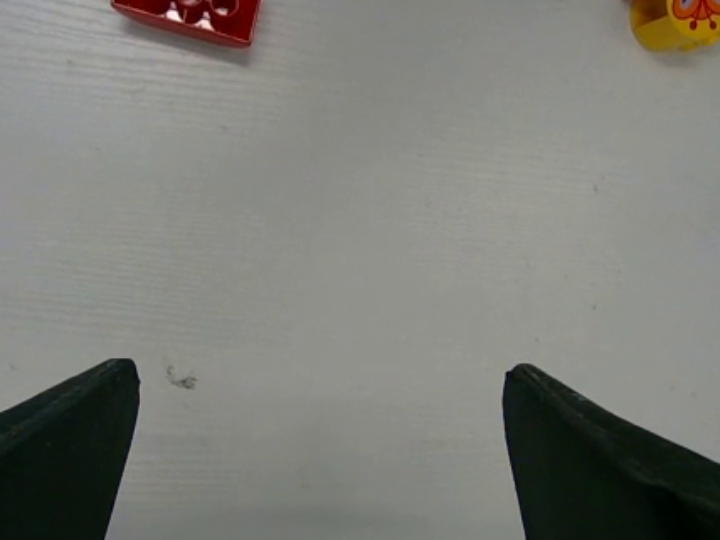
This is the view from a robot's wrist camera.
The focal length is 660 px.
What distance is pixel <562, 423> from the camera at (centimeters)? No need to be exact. ~11 centimeters
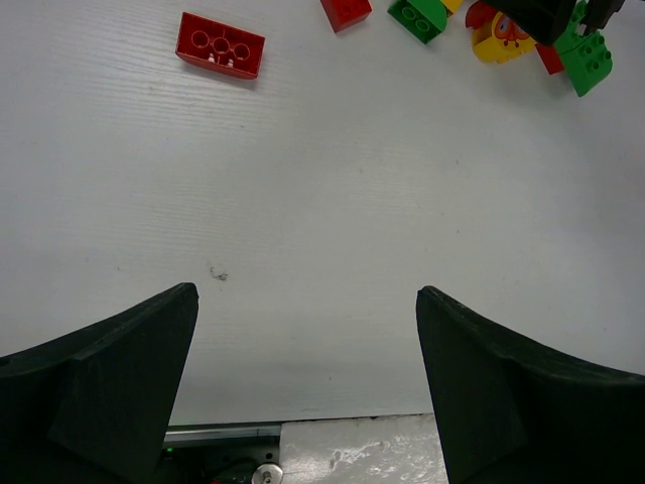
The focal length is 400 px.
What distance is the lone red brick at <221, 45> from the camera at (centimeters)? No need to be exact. ~31 centimeters
